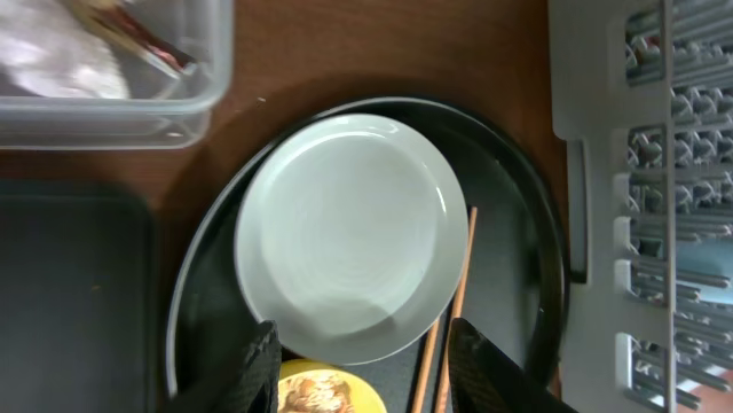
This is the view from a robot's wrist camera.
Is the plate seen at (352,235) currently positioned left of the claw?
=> yep
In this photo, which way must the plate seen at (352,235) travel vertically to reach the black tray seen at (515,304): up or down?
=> down
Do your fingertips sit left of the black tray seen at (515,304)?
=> yep
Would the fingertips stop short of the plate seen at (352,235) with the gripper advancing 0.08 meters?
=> yep
